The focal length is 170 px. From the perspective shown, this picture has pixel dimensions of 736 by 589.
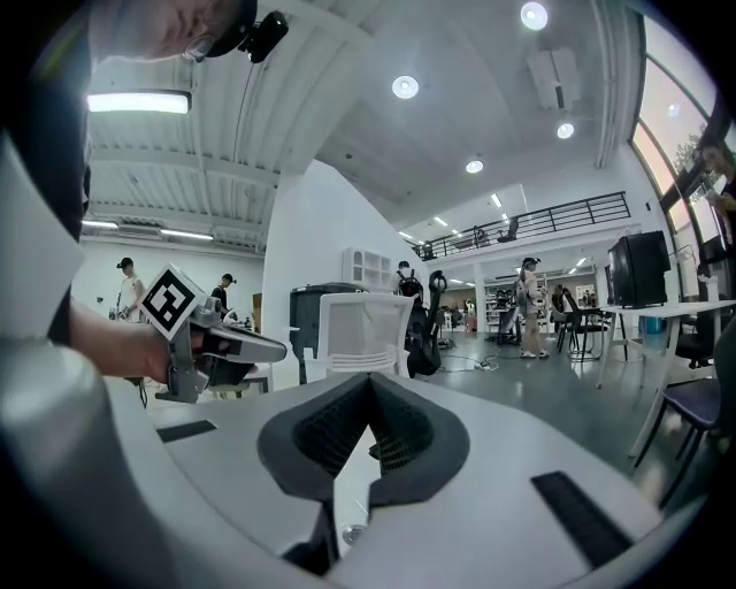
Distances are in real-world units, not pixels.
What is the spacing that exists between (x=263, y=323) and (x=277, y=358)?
154.6 centimetres

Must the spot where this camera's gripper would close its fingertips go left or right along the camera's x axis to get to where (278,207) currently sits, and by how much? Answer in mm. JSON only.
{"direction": "left", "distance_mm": 966}

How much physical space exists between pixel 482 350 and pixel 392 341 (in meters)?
2.976

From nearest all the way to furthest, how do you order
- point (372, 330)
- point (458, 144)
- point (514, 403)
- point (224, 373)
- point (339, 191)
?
point (224, 373)
point (372, 330)
point (514, 403)
point (339, 191)
point (458, 144)

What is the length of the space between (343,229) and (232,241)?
3.116m

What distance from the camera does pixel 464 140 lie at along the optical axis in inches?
141.30

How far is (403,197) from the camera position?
246.07 inches

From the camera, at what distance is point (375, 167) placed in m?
4.907

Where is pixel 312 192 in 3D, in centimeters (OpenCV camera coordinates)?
(-100.4, -169.0, 274.2)

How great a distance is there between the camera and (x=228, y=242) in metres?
3.737

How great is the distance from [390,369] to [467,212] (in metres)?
6.677

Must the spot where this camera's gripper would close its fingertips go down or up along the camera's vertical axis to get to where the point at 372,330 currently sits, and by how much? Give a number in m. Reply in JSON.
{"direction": "down", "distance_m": 0.147}

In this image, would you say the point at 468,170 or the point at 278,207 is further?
the point at 468,170

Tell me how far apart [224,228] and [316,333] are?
3.512 meters

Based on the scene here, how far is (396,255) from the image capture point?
12.667 ft

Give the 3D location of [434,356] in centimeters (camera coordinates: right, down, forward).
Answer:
(50.2, 52.0, 126.7)

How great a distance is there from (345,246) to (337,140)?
3.448 meters

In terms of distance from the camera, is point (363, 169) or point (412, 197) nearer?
point (363, 169)

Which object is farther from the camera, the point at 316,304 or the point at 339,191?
the point at 339,191

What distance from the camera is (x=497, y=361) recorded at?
2183 millimetres

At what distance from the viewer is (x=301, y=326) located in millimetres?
1486

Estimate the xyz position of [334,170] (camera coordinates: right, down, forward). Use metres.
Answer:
(-0.733, -2.439, 3.152)

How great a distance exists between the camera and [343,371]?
788mm

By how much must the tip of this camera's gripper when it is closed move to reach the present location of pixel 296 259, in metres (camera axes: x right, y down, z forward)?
(-0.746, -0.360, 1.586)

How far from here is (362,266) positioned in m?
3.090

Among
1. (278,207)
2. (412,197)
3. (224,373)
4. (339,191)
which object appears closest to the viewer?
(224,373)

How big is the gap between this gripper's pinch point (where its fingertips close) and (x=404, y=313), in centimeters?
77.4
